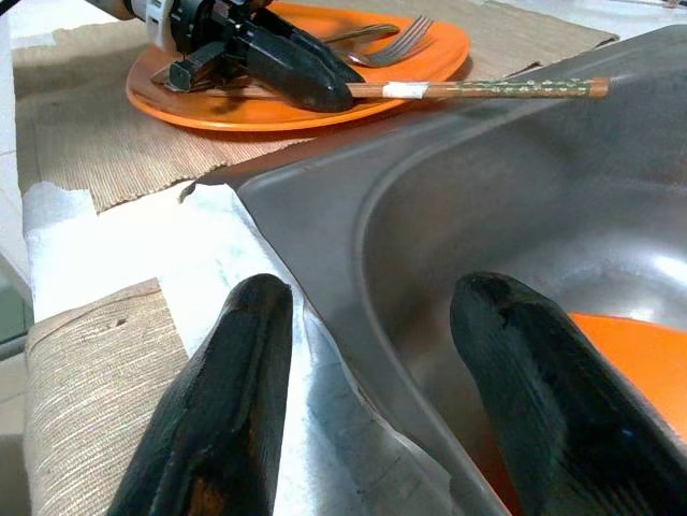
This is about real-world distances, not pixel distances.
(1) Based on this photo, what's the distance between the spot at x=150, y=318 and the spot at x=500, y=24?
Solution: 39.1 centimeters
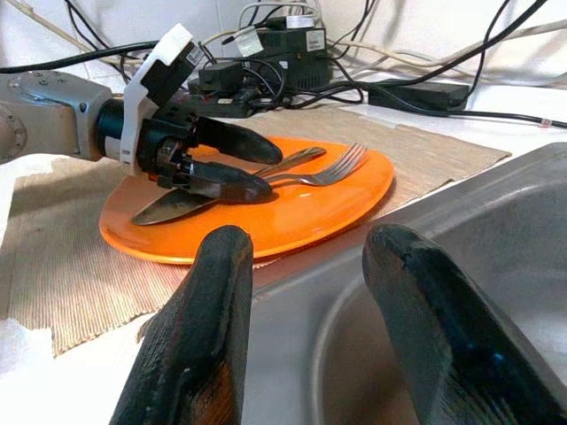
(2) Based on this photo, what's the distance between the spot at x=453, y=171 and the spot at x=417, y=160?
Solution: 3.9 centimeters
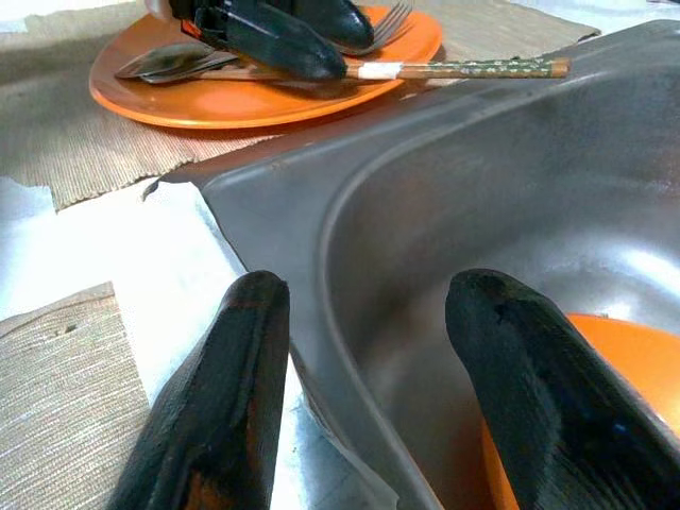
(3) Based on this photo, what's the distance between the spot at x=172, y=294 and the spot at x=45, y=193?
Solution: 10.4 centimeters
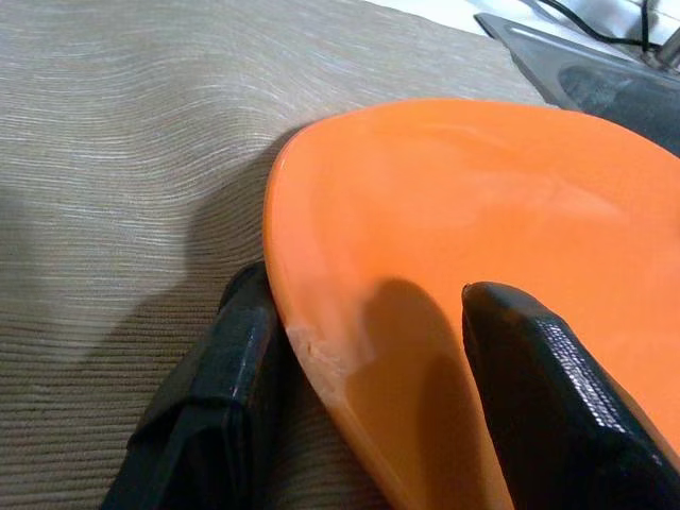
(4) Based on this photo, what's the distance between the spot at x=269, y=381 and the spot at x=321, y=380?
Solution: 0.9 centimeters
